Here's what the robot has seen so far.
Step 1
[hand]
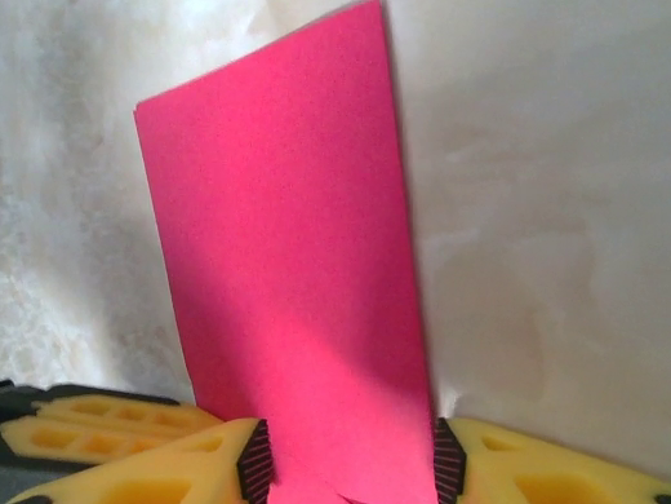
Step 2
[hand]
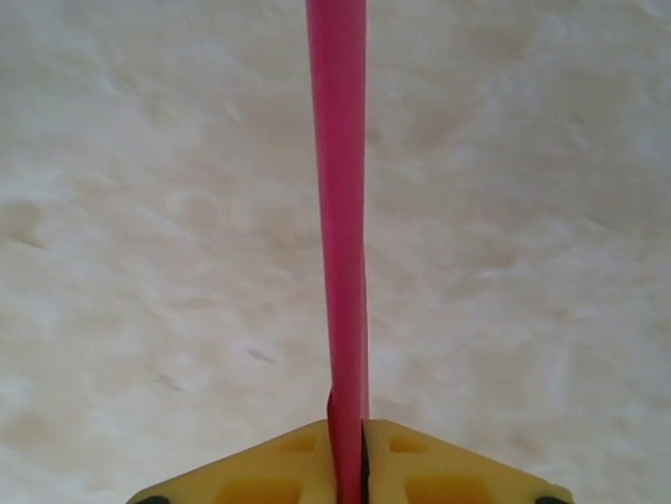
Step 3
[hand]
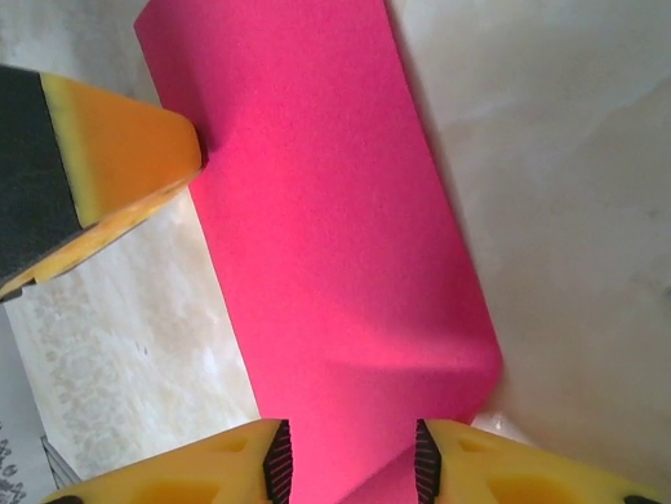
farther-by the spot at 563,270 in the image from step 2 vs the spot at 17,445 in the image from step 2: 2.0 in
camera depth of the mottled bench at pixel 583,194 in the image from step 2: 13.3 in
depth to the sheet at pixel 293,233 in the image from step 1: 4.4 in
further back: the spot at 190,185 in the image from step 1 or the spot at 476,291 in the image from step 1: the spot at 190,185 in the image from step 1
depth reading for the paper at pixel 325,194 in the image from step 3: 4.6 in
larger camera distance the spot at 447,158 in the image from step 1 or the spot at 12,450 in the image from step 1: the spot at 12,450 in the image from step 1
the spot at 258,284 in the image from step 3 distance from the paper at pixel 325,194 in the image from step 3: 1.8 in
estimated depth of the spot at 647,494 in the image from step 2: 12.4 in
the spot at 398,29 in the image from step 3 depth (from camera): 3.6 in
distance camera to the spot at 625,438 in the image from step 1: 2.8 in
